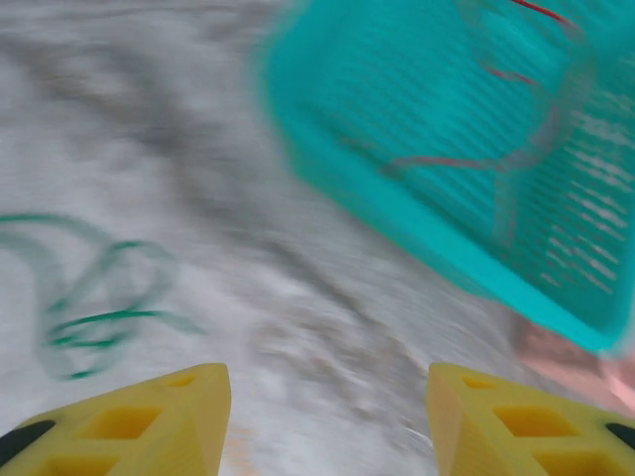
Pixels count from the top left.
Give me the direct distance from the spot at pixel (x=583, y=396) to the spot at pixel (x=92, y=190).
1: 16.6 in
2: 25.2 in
1
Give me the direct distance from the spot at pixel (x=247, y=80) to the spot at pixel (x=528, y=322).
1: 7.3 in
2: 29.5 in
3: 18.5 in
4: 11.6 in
4
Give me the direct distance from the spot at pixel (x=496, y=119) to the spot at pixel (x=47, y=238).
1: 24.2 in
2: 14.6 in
2
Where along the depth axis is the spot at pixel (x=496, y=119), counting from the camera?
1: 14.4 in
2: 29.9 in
1
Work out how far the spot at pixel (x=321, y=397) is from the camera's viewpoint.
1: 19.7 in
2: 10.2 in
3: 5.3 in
2
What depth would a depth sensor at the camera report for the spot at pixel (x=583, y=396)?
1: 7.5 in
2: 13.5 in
2
